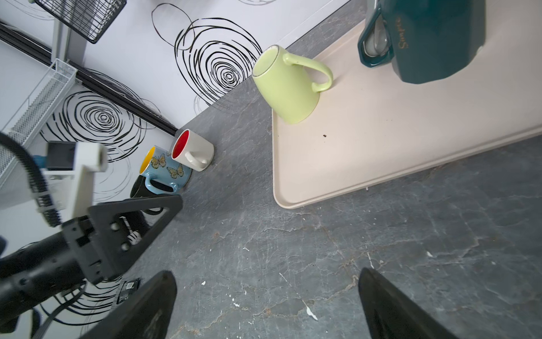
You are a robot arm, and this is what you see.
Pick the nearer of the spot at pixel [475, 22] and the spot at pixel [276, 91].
spot at pixel [475, 22]

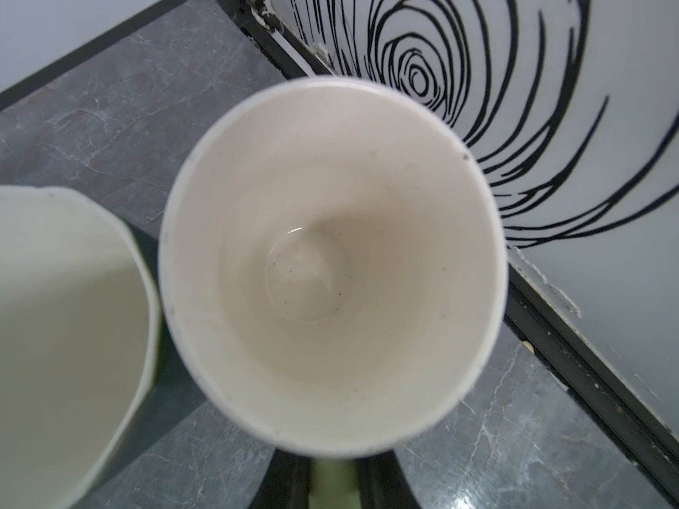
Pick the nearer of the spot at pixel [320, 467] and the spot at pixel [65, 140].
spot at pixel [320, 467]

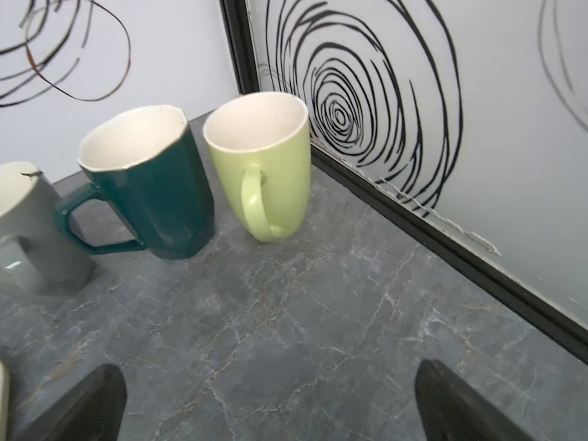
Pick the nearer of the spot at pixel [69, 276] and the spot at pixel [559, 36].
spot at pixel [559, 36]

